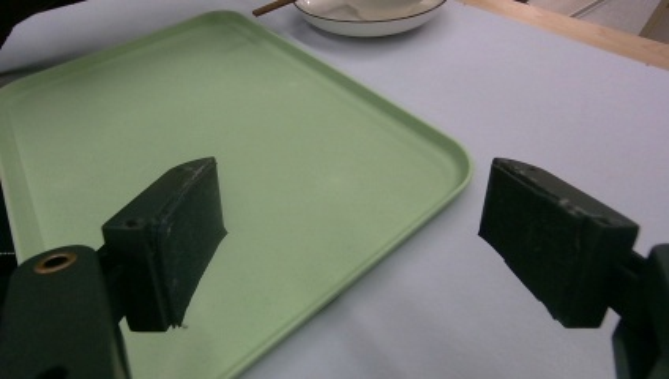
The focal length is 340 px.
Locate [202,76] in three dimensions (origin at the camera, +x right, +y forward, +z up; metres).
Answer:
(-0.132, 0.343, 0.113)

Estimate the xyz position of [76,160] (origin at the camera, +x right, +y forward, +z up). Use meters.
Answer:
(-0.207, 0.273, 0.023)

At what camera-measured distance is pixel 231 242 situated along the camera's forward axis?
21.3cm

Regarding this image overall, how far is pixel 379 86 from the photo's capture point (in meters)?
0.32

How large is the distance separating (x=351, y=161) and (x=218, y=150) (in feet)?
0.34

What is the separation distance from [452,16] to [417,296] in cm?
35.1

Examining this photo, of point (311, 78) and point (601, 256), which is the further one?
point (311, 78)

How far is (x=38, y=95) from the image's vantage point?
0.34m

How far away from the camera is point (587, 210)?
7.4 cm

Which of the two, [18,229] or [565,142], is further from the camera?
[565,142]

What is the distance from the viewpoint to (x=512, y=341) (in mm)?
165

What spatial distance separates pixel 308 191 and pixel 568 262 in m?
0.17

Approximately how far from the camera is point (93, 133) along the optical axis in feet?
0.96

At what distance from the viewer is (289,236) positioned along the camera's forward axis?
21.3 cm

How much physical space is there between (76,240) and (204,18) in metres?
0.31

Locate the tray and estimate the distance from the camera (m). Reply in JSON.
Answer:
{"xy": [237, 158], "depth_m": 0.262}

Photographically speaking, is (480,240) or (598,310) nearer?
(598,310)

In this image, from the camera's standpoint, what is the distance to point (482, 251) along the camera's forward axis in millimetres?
199
